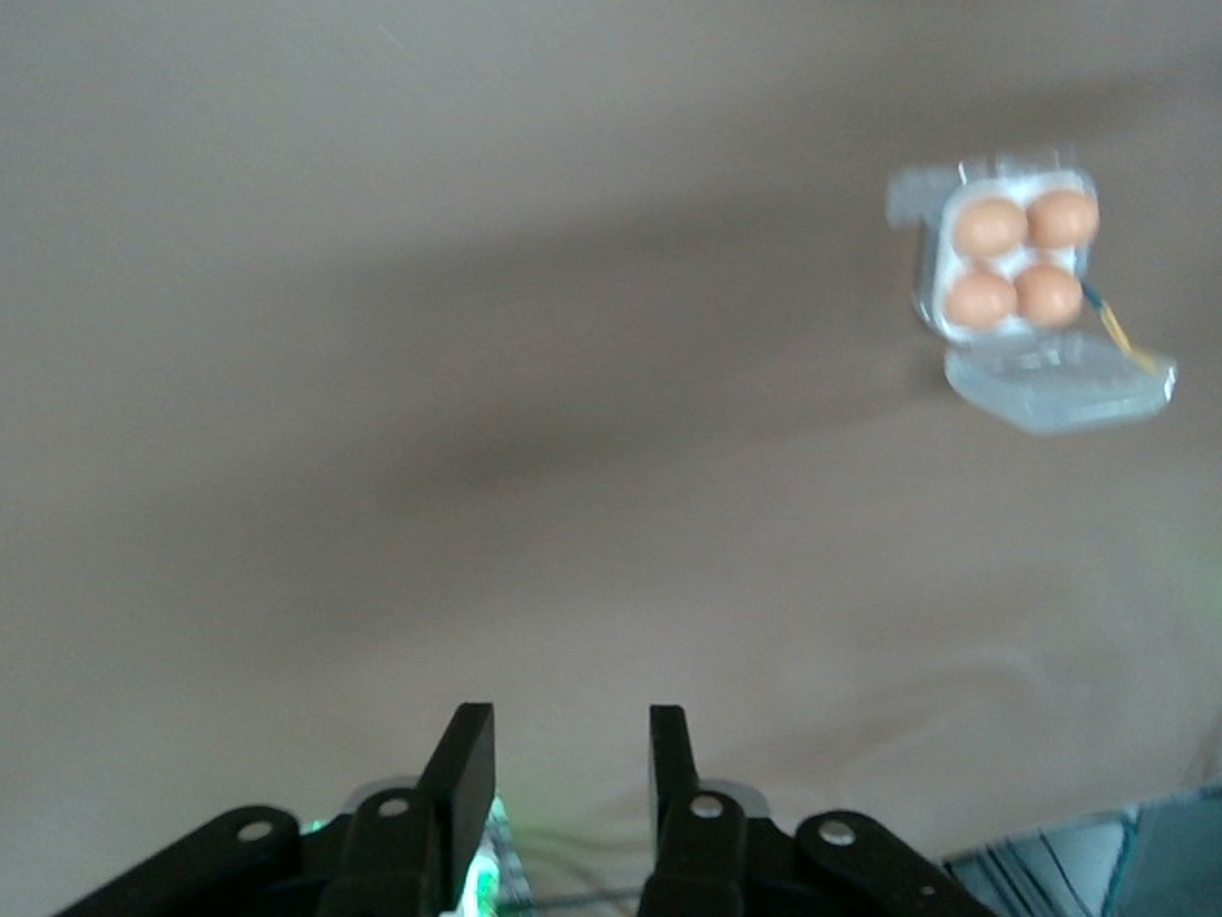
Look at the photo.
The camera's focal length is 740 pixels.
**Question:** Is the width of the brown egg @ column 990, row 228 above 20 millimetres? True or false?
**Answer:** true

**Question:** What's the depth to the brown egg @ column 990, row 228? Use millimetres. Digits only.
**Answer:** 454

